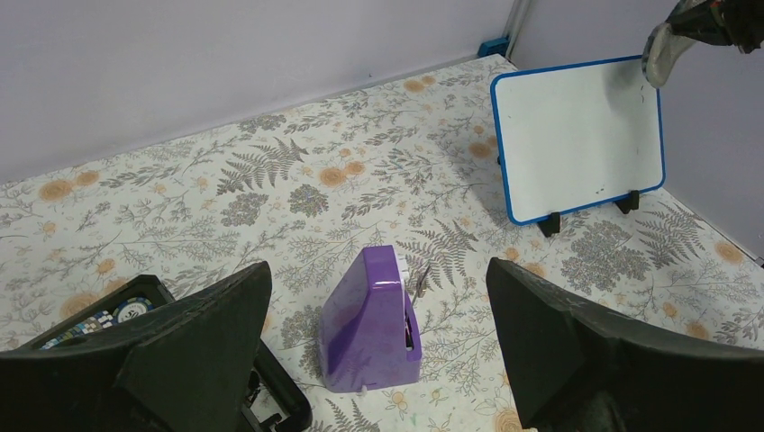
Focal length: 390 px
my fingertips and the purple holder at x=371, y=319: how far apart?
Something like 17.3 centimeters.
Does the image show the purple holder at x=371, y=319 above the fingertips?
No.
